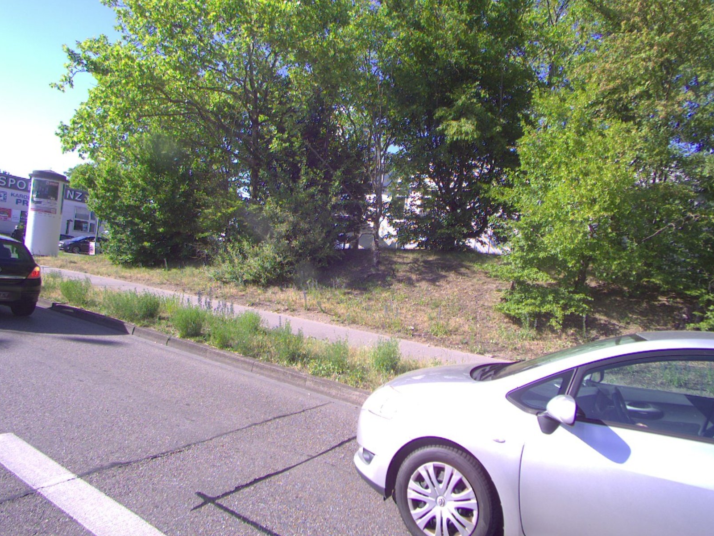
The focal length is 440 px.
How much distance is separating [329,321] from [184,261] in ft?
30.6

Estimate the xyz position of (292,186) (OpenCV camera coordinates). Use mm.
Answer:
(-2344, -2816, 15942)

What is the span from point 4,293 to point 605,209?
37.1 feet

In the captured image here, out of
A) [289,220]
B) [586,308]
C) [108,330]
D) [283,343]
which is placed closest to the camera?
[283,343]

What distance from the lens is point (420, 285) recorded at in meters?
13.0

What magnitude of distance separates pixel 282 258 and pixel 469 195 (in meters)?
6.34

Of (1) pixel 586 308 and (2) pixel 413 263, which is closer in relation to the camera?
(1) pixel 586 308

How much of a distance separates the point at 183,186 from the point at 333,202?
5858 millimetres

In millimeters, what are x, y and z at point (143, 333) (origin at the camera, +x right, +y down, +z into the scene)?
(-3830, 1129, 7871)

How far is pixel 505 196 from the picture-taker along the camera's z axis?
11938mm

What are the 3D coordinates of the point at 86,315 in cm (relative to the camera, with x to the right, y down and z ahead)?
(-549, 93, 891)

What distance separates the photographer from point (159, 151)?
16.9m

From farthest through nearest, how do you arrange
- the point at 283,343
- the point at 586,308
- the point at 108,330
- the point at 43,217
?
the point at 43,217
the point at 586,308
the point at 108,330
the point at 283,343

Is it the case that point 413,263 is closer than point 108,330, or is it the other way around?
point 108,330

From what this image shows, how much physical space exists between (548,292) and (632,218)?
2.34 m

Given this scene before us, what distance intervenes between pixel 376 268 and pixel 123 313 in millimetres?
7920

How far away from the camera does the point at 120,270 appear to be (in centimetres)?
1575

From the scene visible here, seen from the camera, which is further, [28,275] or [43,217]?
[43,217]

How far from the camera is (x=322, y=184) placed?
16342mm

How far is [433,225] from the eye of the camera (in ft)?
53.3

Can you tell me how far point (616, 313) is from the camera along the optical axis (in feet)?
33.3

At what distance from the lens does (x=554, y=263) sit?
36.9ft

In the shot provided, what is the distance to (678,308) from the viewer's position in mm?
10053
